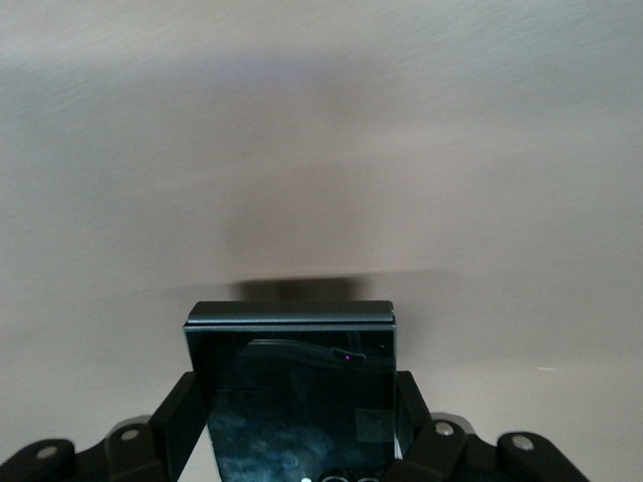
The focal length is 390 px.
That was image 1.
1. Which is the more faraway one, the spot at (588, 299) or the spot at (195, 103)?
spot at (588, 299)
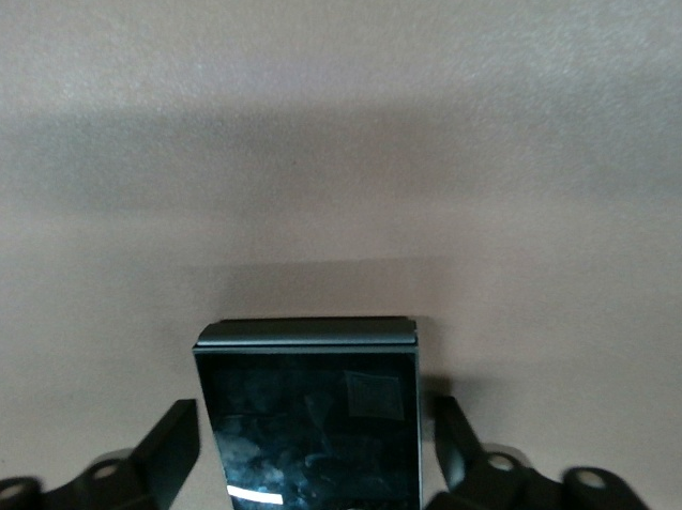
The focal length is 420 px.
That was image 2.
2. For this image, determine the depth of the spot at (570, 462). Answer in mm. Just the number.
146
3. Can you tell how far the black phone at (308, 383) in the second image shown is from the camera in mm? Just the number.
129
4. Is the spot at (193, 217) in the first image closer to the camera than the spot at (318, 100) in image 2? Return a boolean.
false
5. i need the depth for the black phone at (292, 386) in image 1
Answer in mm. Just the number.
137
